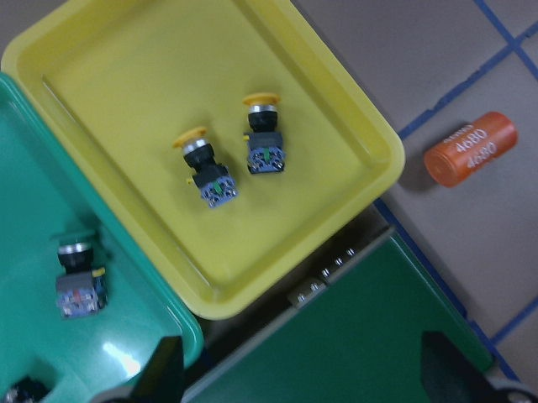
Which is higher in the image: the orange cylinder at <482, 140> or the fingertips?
the orange cylinder at <482, 140>
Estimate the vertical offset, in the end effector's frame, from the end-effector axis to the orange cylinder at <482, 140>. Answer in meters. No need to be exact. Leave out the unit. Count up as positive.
0.09
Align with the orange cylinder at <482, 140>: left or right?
right
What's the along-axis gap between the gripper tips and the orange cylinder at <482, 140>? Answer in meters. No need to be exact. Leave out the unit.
0.23
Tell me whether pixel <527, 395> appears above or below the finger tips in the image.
below
